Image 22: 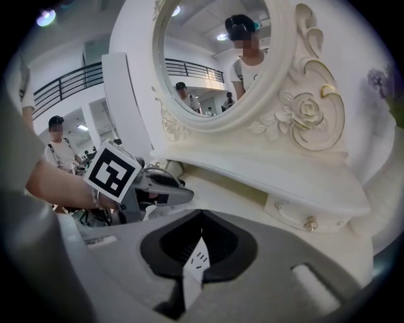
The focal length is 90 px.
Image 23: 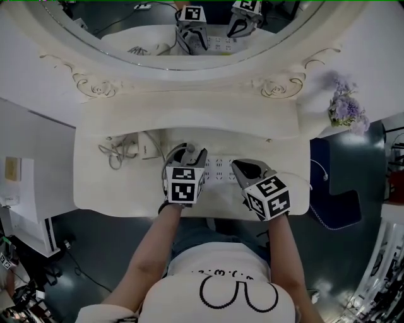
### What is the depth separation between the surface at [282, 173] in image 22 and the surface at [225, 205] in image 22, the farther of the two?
Roughly 7.9 cm.

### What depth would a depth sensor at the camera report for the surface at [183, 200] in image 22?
The surface at [183, 200] in image 22 sits about 18.8 cm away.

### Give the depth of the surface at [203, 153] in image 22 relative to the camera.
That's 29.2 cm.

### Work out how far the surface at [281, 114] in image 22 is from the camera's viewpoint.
15.5 cm, roughly.

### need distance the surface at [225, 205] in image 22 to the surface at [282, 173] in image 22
The distance is about 14.4 cm.

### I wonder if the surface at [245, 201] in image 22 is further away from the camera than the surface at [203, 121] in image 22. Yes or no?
No

